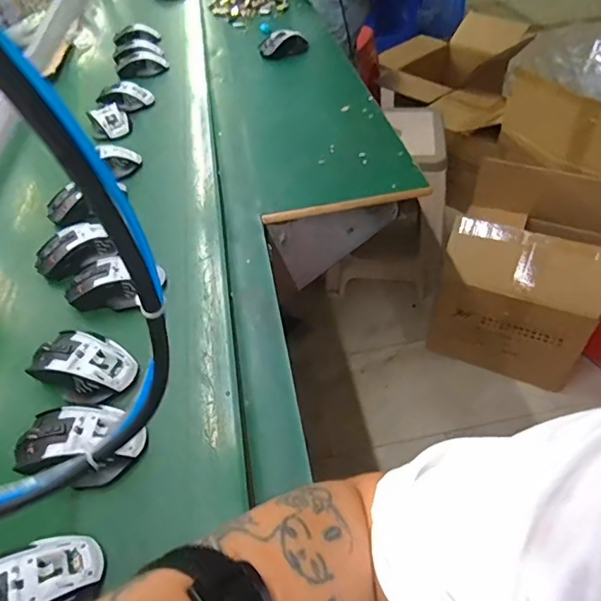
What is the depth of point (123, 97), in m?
0.926
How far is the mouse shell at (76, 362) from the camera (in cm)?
50.1
